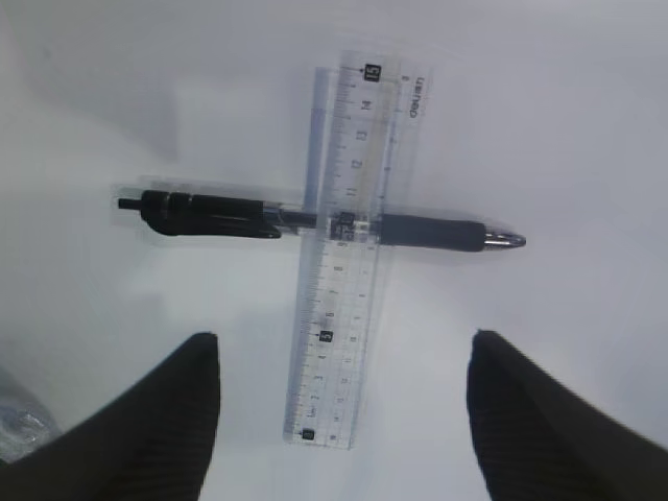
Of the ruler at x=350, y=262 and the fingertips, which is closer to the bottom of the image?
The fingertips are nearer the bottom of the image than the ruler at x=350, y=262.
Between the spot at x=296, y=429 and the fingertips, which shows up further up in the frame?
The fingertips are further up in the frame.
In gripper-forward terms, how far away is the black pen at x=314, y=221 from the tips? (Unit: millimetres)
Around 75 millimetres forward.
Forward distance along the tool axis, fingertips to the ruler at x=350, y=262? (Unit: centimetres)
7.5 centimetres along the approach axis.
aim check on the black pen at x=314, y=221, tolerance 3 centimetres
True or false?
True
